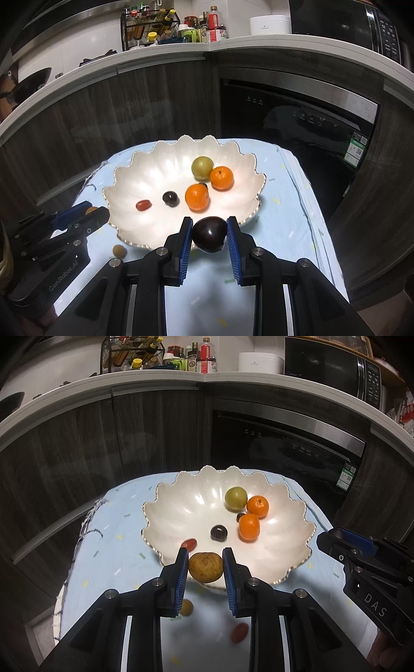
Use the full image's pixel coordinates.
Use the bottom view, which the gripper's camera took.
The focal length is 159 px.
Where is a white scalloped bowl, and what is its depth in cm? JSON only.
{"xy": [292, 501], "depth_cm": 27.9}
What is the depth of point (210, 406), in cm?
57.1
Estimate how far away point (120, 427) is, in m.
0.40
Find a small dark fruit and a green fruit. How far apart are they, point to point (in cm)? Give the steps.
Small dark fruit: at (218, 532), depth ≈ 26.3 cm
Green fruit: at (235, 498), depth ≈ 31.0 cm
Offset in the image plane ≈ 7.2 cm
Depth offset = 31.0 - 26.3 = 4.7 cm
Total distance = √(offset in the image plane² + depth offset²) = √(7.2² + 4.7²) = 8.6 cm
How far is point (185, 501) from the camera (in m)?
0.33
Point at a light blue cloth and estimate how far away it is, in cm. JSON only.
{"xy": [113, 542], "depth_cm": 26.3}
